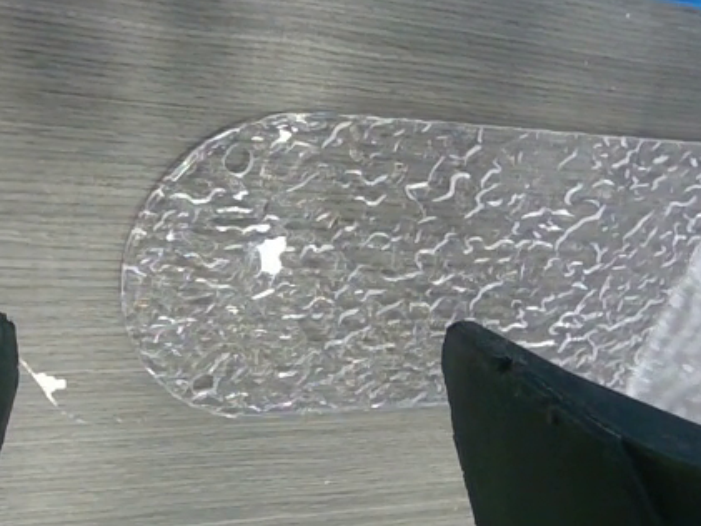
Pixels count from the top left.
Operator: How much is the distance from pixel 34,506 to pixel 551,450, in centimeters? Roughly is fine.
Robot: 22 centimeters.
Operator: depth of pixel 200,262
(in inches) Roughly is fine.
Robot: 9 inches.
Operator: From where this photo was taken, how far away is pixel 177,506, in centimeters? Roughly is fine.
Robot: 28 centimeters.
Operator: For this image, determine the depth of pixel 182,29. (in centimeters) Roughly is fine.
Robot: 20 centimeters.
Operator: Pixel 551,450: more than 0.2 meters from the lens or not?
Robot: Nope.
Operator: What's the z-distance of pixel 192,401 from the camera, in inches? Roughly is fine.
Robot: 10 inches.
